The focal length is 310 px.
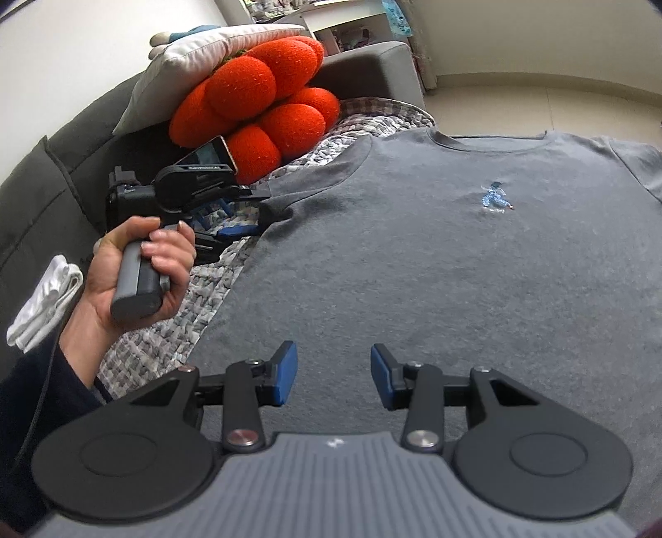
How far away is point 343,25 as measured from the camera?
1.32 m

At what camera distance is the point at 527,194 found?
25.1 centimetres

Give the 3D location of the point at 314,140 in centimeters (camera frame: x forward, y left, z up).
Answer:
(52.7, 3.4, 24.9)

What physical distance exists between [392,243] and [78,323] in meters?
0.29

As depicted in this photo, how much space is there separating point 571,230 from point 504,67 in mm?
1877

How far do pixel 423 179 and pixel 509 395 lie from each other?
0.30 m

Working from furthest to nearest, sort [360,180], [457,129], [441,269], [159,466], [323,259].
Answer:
[457,129], [360,180], [323,259], [441,269], [159,466]

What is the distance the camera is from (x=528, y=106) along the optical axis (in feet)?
3.77

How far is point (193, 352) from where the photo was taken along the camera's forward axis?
0.29 metres

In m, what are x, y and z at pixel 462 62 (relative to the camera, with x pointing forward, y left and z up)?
(1.469, -0.814, 1.346)

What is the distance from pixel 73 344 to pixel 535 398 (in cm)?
29.9

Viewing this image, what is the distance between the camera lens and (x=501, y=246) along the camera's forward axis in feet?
0.74

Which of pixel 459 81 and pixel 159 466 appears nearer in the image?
pixel 159 466

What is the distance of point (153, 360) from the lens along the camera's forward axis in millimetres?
335

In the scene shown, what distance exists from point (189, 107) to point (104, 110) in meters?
0.43

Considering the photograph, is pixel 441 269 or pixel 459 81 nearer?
pixel 441 269

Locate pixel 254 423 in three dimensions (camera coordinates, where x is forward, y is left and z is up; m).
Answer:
(0.064, 0.018, -0.034)

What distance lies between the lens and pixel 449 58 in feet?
4.90

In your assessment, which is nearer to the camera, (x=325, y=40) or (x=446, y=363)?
(x=446, y=363)

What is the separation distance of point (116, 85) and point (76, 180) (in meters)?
0.47

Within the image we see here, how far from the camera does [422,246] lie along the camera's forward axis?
0.853ft

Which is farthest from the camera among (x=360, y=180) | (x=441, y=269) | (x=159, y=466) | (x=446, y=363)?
(x=360, y=180)

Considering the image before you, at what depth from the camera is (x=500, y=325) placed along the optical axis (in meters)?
0.18
